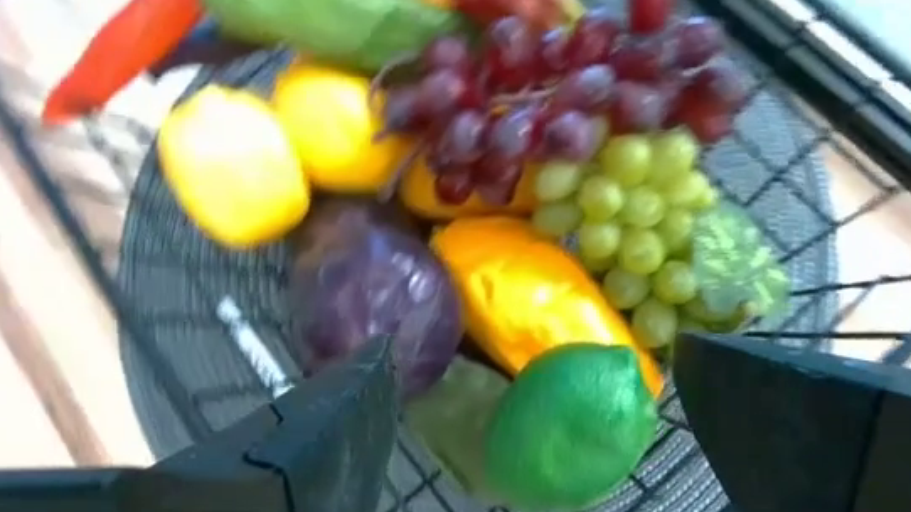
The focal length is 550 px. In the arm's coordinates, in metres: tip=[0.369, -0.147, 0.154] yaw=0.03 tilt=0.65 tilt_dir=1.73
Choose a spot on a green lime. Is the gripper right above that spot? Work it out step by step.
Green lime: pixel (573, 425)
Spot straight below the gripper: (542, 380)
Offset right in the image ≈ 0.010 m
Offset up in the image ≈ -0.013 m
Image right, in the arm's axes = (cos(yaw), sin(yaw)) = (cos(0.03), sin(0.03)) = (1.000, 0.030)
Image up, in the arm's axes = (-sin(yaw), cos(yaw)) = (-0.030, 1.000)
Move = offset right × image right + offset up × image up = 0.010 × (1.000, 0.030) + (-0.013) × (-0.030, 1.000) = (0.010, -0.013) m
Target = tip + move = (0.369, -0.147) + (0.010, -0.013) = (0.379, -0.160) m
Distance to move = √(0.010² + (-0.013)²) = 0.016 m
Lined up (within 0.02 m)? 0.016 < 0.02, so yes
